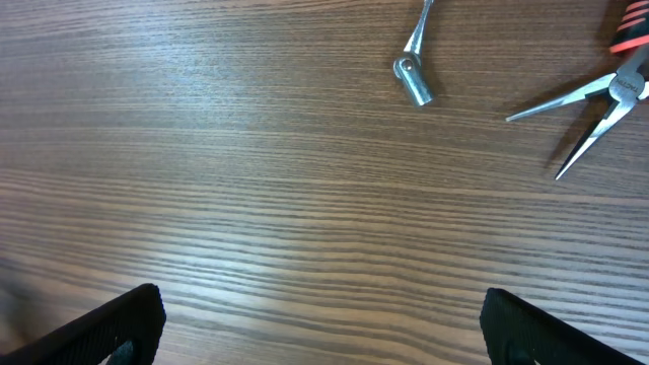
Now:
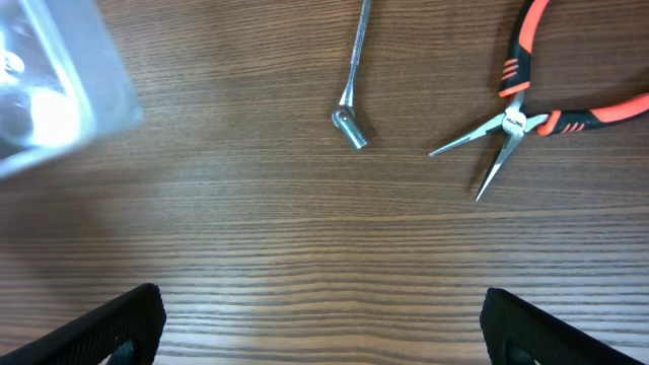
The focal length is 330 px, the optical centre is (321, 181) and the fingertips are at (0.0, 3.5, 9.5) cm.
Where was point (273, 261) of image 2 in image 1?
[308, 224]
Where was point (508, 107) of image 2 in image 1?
[621, 67]
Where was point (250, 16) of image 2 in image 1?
out of view
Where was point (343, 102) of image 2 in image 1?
[409, 49]
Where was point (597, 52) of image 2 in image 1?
out of view
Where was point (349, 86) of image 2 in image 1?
[418, 30]
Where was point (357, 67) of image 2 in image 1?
[431, 7]
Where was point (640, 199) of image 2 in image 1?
out of view
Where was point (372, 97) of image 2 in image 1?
[444, 46]
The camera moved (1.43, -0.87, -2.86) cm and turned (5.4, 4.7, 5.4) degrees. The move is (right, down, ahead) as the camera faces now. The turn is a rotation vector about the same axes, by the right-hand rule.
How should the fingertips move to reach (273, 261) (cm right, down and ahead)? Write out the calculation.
Match in image 1: (308, 224)
Lens distortion: small
Without the rotation = (308, 224) rotated by (-5.4, -4.7, -5.4) degrees = (286, 259)
Parallax in x = 286 - 273 = 13 px
Pixels from centre = 286 - 321 = -35 px
Depth = (focal length * move right - pixels from centre * move ahead) / parallax = (330 * 1.43 - (-35) * (-2.86)) / 13 = (471.9 - 100.1) / 13 = 371.8 / 13 = 28.6 cm
Right of the camera = (x - centre x) * depth / focal length = (273 - 321) * 28.6 / 330 = -4.2 cm
Down from the camera = (y - centre y) * depth / focal length = (261 - 181) * 28.6 / 330 = 6.9 cm
From the fingertips = (right, down, depth) - fingertips = (-4.2, 6.9, 28.6) - (0.0, 3.5, 9.5) = (-4.2, 3.4, 19.1) cm
Between the fingers? no
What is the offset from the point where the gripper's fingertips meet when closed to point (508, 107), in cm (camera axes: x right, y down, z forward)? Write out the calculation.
Match in image 1: (621, 67)
Lens distortion: small
Without the rotation = (621, 67) rotated by (-5.4, -4.7, -5.4) degrees = (558, 83)
Parallax in x = 558 - 508 = 50 px
Pixels from centre = 558 - 321 = 237 px
Depth = (focal length * move right - pixels from centre * move ahead) / parallax = (330 * 1.43 - 237 * (-2.86)) / 50 = (471.9 - (-677.82)) / 50 = 1149.72 / 50 = 23.0 cm
Right of the camera ≈ 13.2 cm
Down from the camera ≈ -5.2 cm
From the fingertips = (right, down, depth) - fingertips = (13.2, -5.2, 23.0) - (0.0, 3.5, 9.5) = (13.2, -8.7, 13.5) cm
Between the fingers? no
